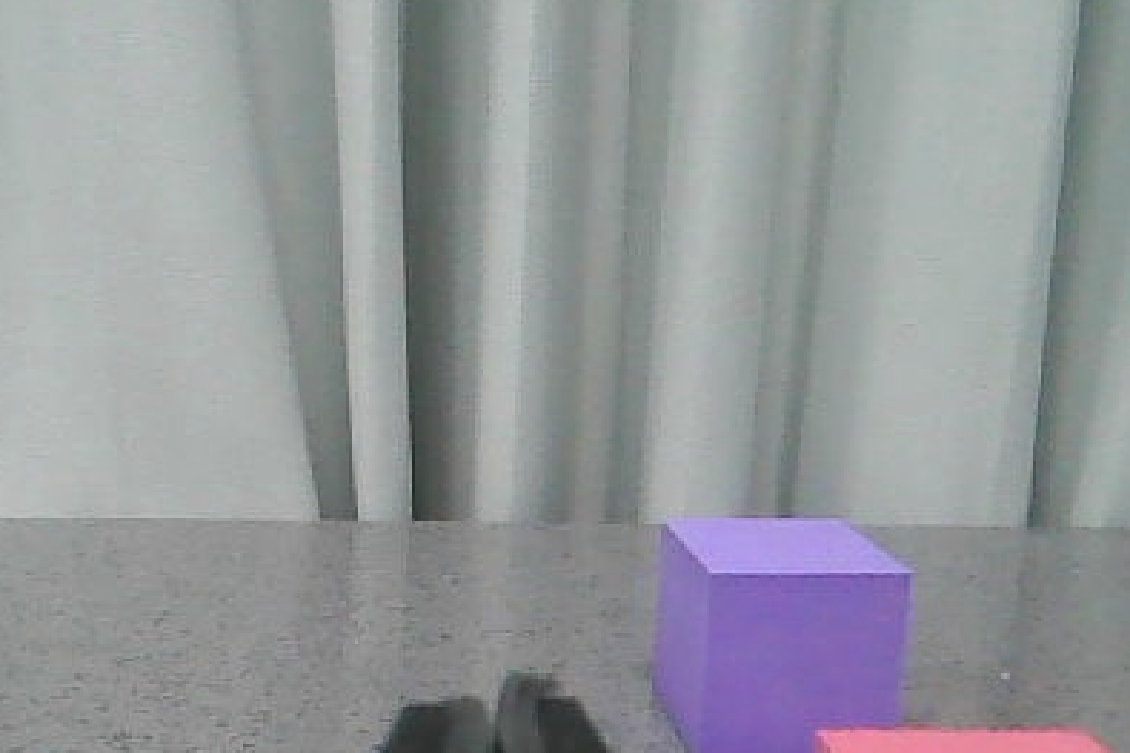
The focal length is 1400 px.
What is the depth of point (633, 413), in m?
0.702
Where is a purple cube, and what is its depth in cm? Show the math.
Position in the image: (779, 614)
Edge pixels: (656, 641), (905, 641)
Span in the image = 905 − 656 = 249 px
True span ≈ 8.0 cm
Depth = focal length × true span ÷ span in the image = 1400 × 8.0 ÷ 249 = 45.0 cm
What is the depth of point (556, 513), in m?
0.705
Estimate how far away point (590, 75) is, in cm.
66.1
